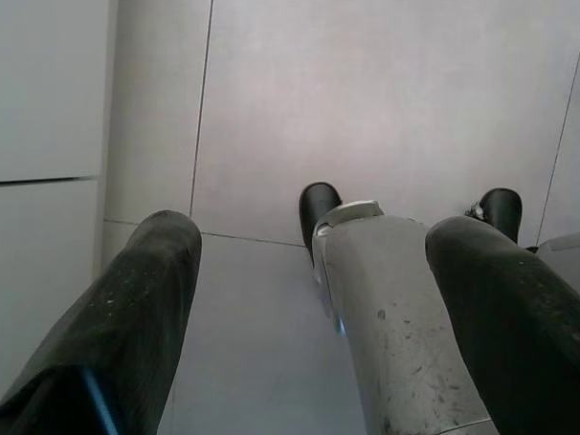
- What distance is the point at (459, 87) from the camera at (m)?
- It's about 0.600 metres away.
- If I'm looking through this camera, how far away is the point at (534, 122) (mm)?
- Depth: 610 millimetres.
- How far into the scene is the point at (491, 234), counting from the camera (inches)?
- Approximately 3.4 inches.
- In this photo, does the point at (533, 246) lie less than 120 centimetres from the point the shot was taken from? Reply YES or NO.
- YES
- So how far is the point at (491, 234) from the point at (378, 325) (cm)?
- The distance is about 6.7 centimetres.
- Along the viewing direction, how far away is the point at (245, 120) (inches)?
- Depth: 23.9 inches.
